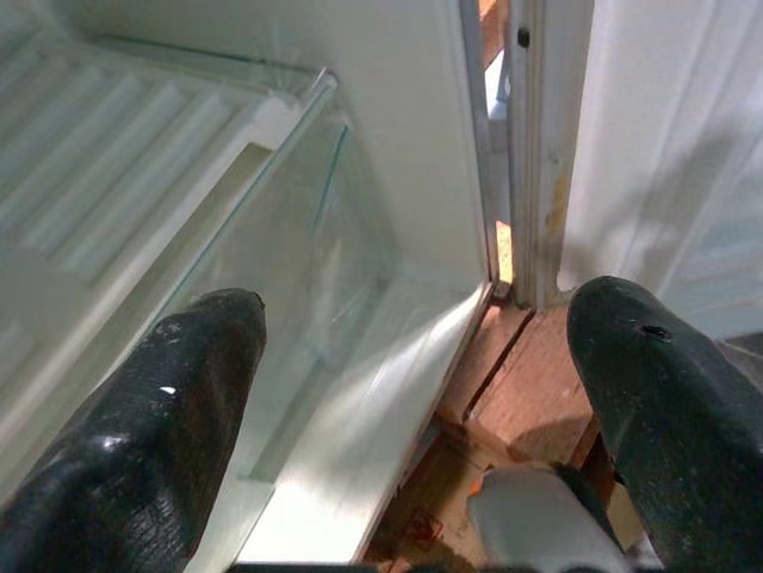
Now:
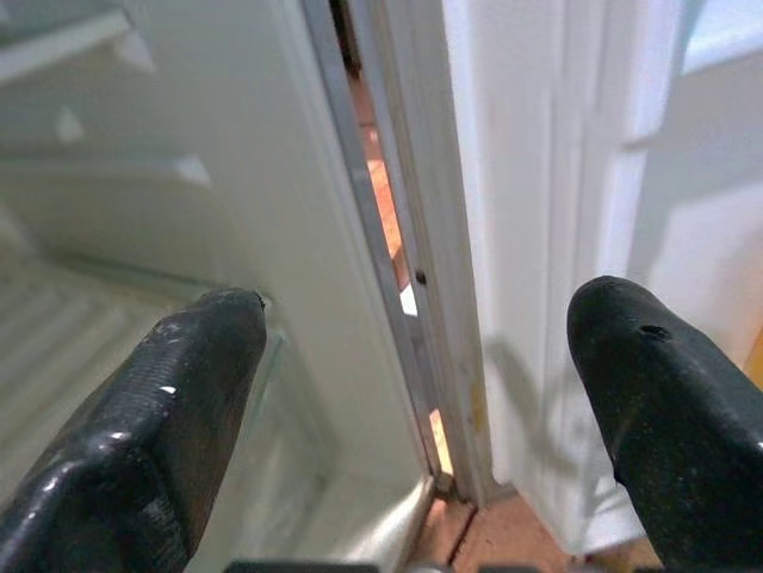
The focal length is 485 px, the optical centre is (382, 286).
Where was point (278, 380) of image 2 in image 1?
[342, 174]
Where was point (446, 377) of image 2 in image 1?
[529, 171]
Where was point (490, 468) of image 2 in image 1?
[556, 274]
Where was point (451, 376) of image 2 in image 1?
[535, 169]
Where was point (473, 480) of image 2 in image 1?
[537, 284]
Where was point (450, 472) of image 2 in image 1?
[508, 280]
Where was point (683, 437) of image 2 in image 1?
on the gripper
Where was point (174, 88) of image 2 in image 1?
out of view
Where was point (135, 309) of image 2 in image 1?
[189, 85]
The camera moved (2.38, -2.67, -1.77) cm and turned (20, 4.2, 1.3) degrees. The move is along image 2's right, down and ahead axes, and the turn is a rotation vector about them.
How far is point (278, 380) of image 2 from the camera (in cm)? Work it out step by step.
Same point in image 1: (342, 174)
Lens distortion: small
Corrected for the turn = (342, 174) rotated by (-20, -4.2, -1.3) degrees = (306, 347)
Disparity in y = 347 - 380 = -33 px
Pixels from centre = 347 - 286 = 61 px
Depth = (focal length * move down - pixels from centre * move ahead) / disparity = (485 * (-2.67) - 61 * (-1.77)) / (-33) = (-1294.95 - (-107.97)) / (-33) = -1186.98 / (-33) = 36.0 cm
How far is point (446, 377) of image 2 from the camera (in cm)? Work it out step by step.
Same point in image 1: (529, 171)
Lens distortion: small
Corrected for the turn = (529, 171) rotated by (-20, -4.2, -1.3) degrees = (487, 340)
Disparity in x = 487 - 446 = 41 px
Pixels from centre = 487 - 382 = 105 px
Depth = (focal length * move right - pixels from centre * move ahead) / disparity = (485 * 2.38 - 105 * (-1.77)) / 41 = (1154.3 - (-185.85)) / 41 = 1340.15 / 41 = 32.7 cm
